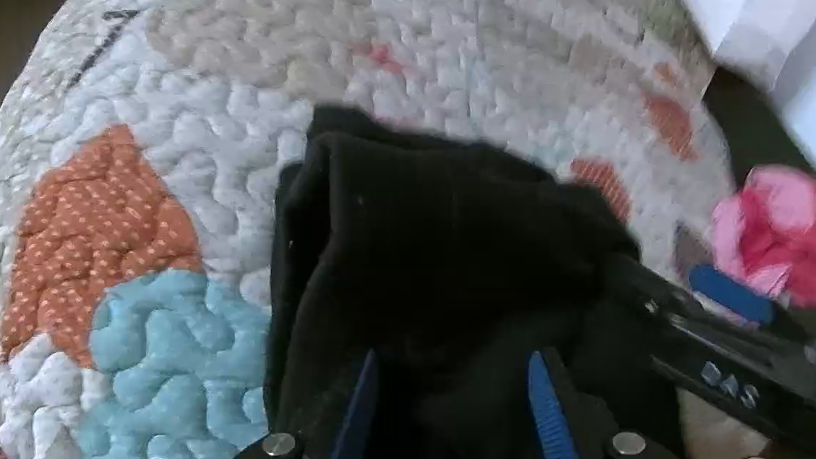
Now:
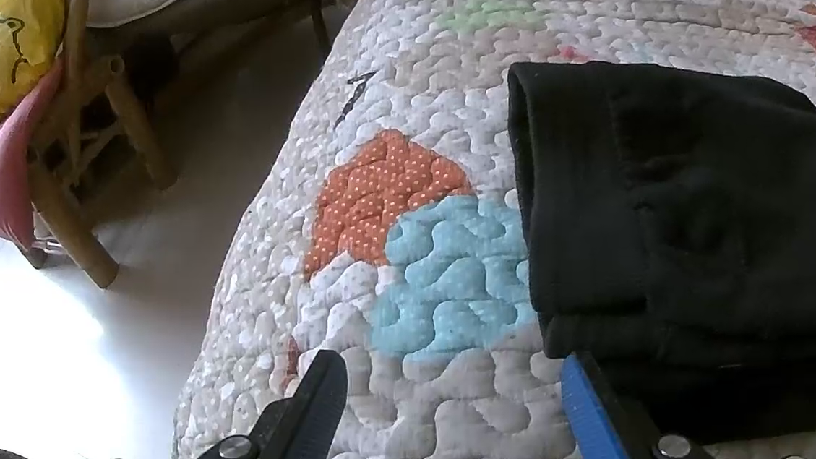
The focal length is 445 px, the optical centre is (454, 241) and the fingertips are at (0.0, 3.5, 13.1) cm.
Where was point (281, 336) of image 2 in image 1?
out of view
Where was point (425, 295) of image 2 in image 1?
[135, 423]
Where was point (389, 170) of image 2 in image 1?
[107, 201]
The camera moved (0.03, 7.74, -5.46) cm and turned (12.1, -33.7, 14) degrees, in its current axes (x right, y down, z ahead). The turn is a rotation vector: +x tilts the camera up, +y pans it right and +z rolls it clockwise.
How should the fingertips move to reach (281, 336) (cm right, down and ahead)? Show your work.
In image 1: out of view, so can't triangulate
Depth by eye ≈ 18.0 cm
Right of the camera ≈ -7.5 cm
Down from the camera ≈ 4.1 cm
From the fingertips = (right, down, depth) - fingertips = (-7.5, 4.1, 18.0) - (0.0, 3.5, 13.1) = (-7.5, 0.6, 4.9) cm
Between the fingers? no
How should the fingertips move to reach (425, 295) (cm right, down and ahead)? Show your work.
In image 1: (135, 423)
Lens distortion: too large to triangulate
Depth by eye ≈ 18.1 cm
Right of the camera = (x - centre x) * depth / focal length = (425 - 454) * 18.1 / 445 = -1.2 cm
Down from the camera = (y - centre y) * depth / focal length = (295 - 241) * 18.1 / 445 = 2.2 cm
From the fingertips = (right, down, depth) - fingertips = (-1.2, 2.2, 18.1) - (0.0, 3.5, 13.1) = (-1.2, -1.3, 5.0) cm
Between the fingers? no
